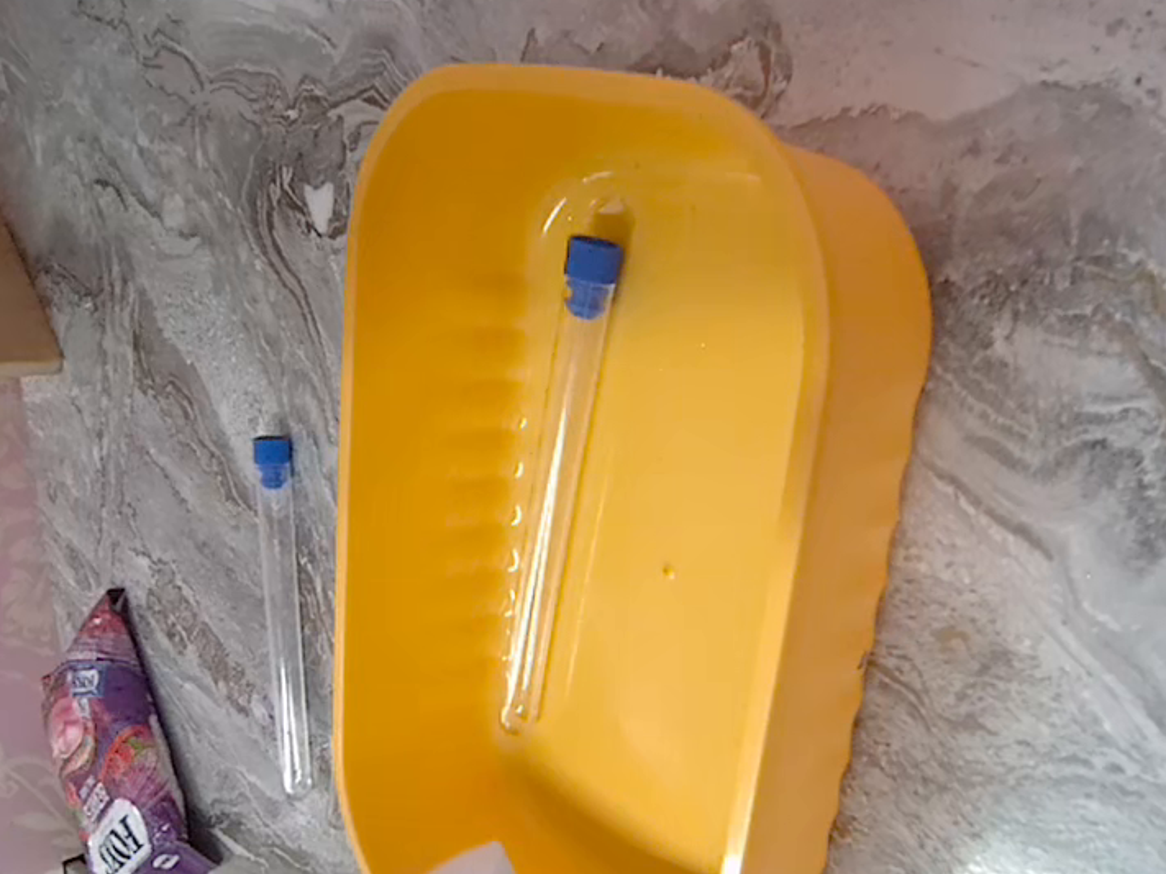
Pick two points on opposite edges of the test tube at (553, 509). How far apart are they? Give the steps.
Real span: about 15.9 cm
Edge pixels: (517, 732), (597, 238)
Span in pixels = sqrt((597 - 517)^2 + (732 - 238)^2) = 500 px
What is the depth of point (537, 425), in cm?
35.8
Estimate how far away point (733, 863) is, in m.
0.244
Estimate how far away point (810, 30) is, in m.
0.271
